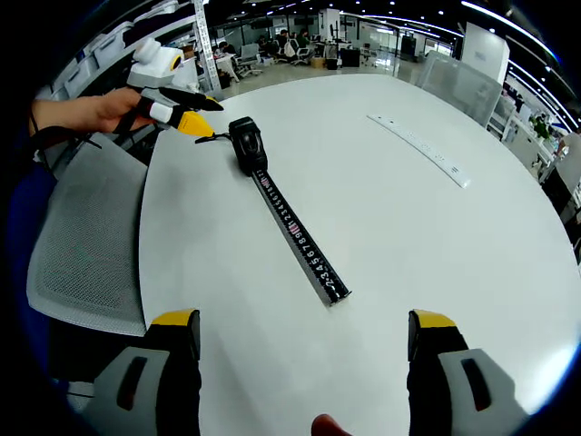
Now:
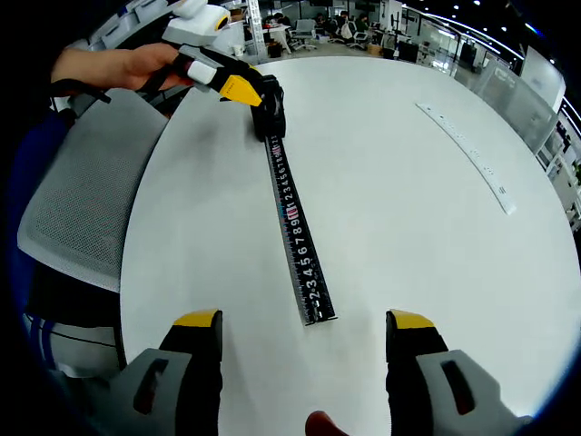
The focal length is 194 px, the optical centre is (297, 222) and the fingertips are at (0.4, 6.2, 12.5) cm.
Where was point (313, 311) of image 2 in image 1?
[333, 294]
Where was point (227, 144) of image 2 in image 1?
[217, 183]
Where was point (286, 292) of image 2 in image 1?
[306, 288]
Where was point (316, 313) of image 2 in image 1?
[335, 295]
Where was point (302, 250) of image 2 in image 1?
[310, 253]
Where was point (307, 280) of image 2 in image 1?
[320, 273]
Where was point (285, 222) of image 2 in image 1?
[290, 237]
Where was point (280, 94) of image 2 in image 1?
[259, 133]
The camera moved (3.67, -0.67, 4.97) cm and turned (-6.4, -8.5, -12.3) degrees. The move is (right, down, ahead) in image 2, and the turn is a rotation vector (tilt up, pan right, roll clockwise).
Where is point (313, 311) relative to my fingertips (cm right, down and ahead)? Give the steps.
In image 1: (333, 294)
Lens distortion: small
Without the rotation = (333, 294) rotated by (6.4, 8.5, 12.3) degrees = (348, 281)
Disparity in x = 348 − 313 = 35 px
Pixels from centre = 348 − 297 = 51 px
Depth = (focal length × move right − pixels from centre × move ahead) / disparity = (194 × 3.67 − 51 × 4.97) / 35 = (711.98 − 253.47) / 35 = 458.51 / 35 = 13.1 cm
Right of the camera ≈ 1.1 cm
Down from the camera ≈ 6.6 cm
Offset = (right, down, depth) − fingertips = (1.1, 6.6, 13.1) − (0.4, 6.2, 12.5) = (0.7, 0.4, 0.6) cm
If I closed now, would that point be between the fingertips? maybe
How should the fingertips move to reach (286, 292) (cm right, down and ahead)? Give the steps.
In image 1: (306, 288)
Lens distortion: small
Without the rotation = (306, 288) rotated by (6.4, 8.5, 12.3) degrees = (322, 269)
Disparity in x = 322 − 286 = 36 px
Pixels from centre = 322 − 297 = 25 px
Depth = (focal length × move right − pixels from centre × move ahead) / disparity = (194 × 3.67 − 25 × 4.97) / 36 = (711.98 − 124.25) / 36 = 587.73 / 36 = 16.3 cm
Right of the camera ≈ -1.0 cm
Down from the camera ≈ 6.2 cm
Offset = (right, down, depth) − fingertips = (-1.0, 6.2, 16.3) − (0.4, 6.2, 12.5) = (-1.4, 0.0, 3.8) cm
If I closed now, would that point be between the fingertips? no
